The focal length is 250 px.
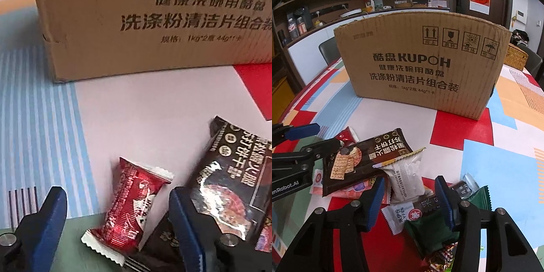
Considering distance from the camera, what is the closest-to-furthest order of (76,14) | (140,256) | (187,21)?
(140,256), (76,14), (187,21)

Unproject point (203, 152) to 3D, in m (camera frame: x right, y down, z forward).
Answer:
(0.047, 0.012, 0.171)

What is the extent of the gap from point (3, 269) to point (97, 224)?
83 millimetres

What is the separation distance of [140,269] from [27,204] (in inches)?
3.12

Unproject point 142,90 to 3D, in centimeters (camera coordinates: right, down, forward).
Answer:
(0.5, -3.6, 19.6)

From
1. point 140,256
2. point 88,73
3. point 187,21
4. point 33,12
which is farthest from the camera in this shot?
point 33,12

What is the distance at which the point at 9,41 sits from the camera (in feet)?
0.729

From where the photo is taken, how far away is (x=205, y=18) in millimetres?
163

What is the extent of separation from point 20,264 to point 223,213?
10.2 cm

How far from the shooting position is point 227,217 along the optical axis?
12.4 centimetres

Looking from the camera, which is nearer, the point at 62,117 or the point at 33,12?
the point at 62,117

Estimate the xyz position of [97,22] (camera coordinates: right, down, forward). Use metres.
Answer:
(-0.024, -0.073, 0.149)

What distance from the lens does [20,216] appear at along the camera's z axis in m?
0.138

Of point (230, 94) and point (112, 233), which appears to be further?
point (230, 94)

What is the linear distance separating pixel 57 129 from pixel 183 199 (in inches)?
4.18

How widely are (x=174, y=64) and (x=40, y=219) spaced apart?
161 millimetres

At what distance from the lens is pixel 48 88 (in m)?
0.191

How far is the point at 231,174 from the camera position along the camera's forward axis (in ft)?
0.464

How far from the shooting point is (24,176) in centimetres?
15.2

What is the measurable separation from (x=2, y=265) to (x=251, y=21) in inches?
8.53

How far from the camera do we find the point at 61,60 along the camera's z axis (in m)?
0.170

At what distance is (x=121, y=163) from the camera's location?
0.494 feet

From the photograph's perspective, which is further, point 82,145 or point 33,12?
point 33,12
